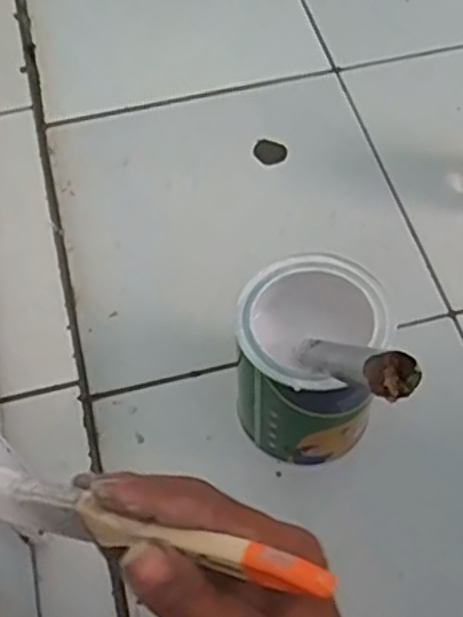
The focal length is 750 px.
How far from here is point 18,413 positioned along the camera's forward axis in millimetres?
545

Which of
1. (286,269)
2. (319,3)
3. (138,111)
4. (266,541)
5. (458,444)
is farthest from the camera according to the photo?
(319,3)

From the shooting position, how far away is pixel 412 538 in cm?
51.8

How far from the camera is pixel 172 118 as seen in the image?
74.0 cm

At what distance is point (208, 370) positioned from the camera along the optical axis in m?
0.586

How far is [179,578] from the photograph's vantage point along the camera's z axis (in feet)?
0.955

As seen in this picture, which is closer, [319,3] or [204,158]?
[204,158]

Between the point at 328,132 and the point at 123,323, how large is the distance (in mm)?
283

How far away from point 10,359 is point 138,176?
0.736 ft

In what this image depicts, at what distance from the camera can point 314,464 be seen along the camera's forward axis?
0.539 m

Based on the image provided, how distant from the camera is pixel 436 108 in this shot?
0.747 m

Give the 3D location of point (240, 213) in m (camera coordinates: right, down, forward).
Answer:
(0.008, -0.085, 0.680)

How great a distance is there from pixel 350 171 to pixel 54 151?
0.281 m

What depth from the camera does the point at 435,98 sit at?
0.750m

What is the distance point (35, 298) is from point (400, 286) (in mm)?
300

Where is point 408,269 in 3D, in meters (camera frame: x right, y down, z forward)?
(0.151, -0.033, 0.643)

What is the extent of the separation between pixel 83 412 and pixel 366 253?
0.909 ft

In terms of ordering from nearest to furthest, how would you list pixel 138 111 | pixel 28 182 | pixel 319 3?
pixel 28 182, pixel 138 111, pixel 319 3

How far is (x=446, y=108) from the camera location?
0.749 metres

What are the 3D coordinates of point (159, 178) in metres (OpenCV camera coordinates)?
(-0.067, -0.121, 0.703)

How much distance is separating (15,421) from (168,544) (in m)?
0.275

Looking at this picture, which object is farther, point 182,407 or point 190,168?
point 190,168

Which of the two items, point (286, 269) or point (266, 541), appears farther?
point (286, 269)
